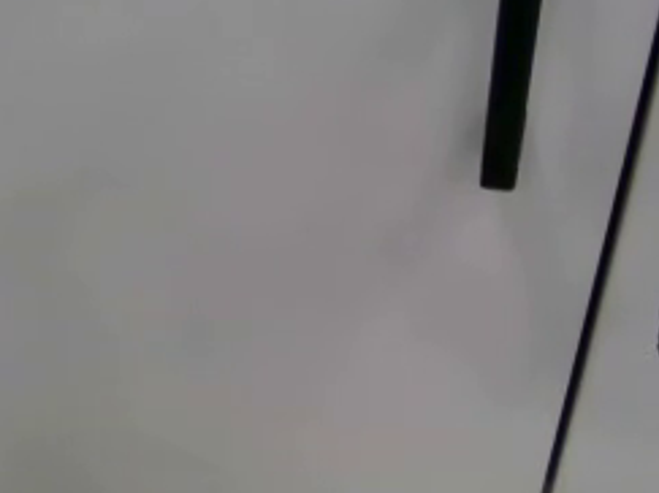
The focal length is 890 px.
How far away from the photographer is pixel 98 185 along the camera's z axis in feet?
1.118

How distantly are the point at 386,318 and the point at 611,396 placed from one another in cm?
9.8

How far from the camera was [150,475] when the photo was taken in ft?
1.442

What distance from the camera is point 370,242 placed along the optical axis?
33.4 cm

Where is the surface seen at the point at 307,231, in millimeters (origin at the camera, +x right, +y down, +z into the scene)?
(-9, -5, 336)

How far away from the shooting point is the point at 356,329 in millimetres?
361

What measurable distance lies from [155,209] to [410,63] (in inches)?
4.58

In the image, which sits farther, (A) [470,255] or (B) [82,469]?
(B) [82,469]

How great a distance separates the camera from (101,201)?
34.6cm

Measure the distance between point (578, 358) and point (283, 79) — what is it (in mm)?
165

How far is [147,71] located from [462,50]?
108mm

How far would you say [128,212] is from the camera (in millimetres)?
346

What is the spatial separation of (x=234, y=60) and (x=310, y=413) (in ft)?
0.551

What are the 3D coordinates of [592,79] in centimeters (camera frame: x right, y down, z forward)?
(8.2, -5.2, 28.7)

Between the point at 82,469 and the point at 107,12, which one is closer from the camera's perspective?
the point at 107,12

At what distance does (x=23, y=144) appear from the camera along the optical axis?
33.7cm

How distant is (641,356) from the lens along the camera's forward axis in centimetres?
35.0

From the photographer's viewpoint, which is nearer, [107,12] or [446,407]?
[107,12]

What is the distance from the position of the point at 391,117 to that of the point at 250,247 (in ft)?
0.264

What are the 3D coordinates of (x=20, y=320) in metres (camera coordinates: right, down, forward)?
(-0.143, 0.035, 0.393)

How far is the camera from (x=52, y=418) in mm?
429
